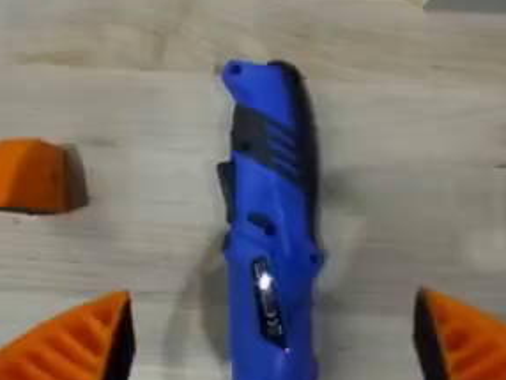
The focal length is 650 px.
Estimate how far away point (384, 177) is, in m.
0.382
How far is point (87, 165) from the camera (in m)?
0.386
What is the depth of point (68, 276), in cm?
39.0
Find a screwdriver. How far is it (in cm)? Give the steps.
Position in the image: (268, 257)
Endpoints: (225, 262), (322, 257)
Size in the image = sqrt((322 - 225)^2 + (262 - 257)^2) = 97 px
True size ≈ 5.4 cm
Depth = focal length * true size / size in the image = 650 * 5.4 / 97 = 36.2 cm
